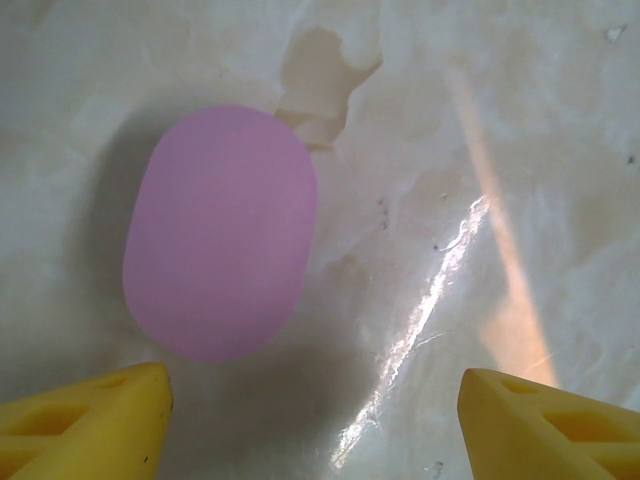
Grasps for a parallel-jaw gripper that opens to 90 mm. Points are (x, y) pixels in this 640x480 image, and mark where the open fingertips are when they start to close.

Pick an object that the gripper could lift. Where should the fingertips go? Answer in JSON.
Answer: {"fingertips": [[94, 223], [335, 248]]}

